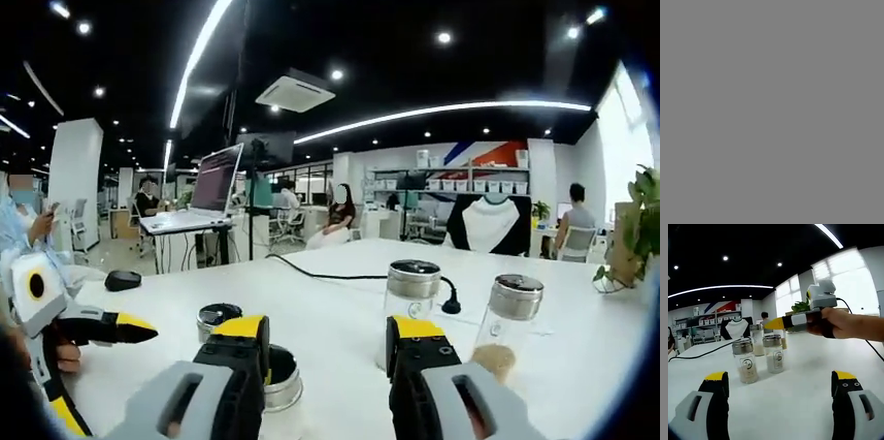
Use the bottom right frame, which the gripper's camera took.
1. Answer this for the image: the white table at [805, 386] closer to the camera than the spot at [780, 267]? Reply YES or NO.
YES
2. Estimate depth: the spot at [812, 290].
approx. 18.7 cm
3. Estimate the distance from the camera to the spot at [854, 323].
approx. 14.6 cm
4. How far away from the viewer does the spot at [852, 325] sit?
approx. 15.1 cm
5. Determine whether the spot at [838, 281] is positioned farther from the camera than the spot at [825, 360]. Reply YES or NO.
YES
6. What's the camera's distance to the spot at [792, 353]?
approx. 33.5 cm
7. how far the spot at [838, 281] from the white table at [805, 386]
approx. 263.3 cm
